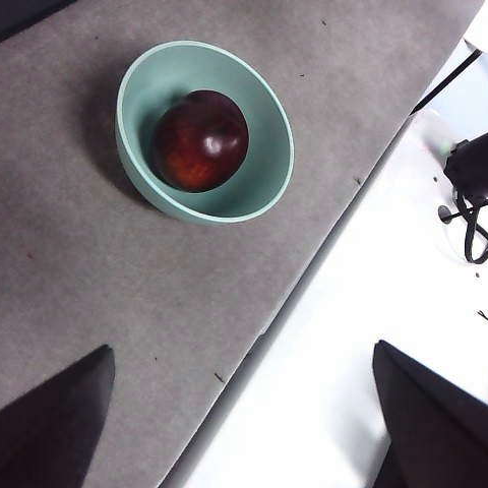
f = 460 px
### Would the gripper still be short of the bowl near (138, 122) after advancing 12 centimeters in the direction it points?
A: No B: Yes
B

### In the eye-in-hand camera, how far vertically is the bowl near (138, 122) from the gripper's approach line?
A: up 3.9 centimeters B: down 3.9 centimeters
A

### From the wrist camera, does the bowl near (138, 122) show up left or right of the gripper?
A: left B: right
A

